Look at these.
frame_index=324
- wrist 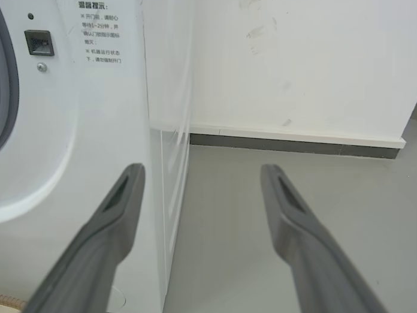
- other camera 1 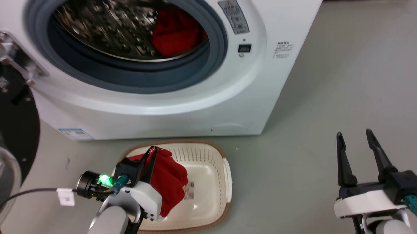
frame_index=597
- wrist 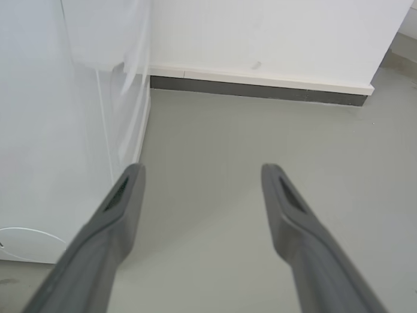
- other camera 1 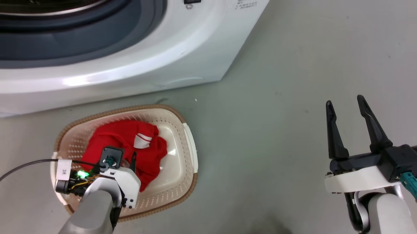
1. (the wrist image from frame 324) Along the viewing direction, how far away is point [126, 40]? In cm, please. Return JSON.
{"answer_cm": 23.6}
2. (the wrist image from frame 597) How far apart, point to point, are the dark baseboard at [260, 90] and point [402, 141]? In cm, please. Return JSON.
{"answer_cm": 43.2}
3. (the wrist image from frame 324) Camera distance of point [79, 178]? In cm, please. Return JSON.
{"answer_cm": 32.4}
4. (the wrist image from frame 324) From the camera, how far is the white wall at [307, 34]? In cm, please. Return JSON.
{"answer_cm": 79.4}
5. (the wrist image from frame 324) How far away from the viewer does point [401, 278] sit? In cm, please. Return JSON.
{"answer_cm": 62.0}
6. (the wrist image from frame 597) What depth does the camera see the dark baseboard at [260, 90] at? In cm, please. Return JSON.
{"answer_cm": 92.5}
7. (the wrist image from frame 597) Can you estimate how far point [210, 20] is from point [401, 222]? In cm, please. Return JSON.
{"answer_cm": 66.5}
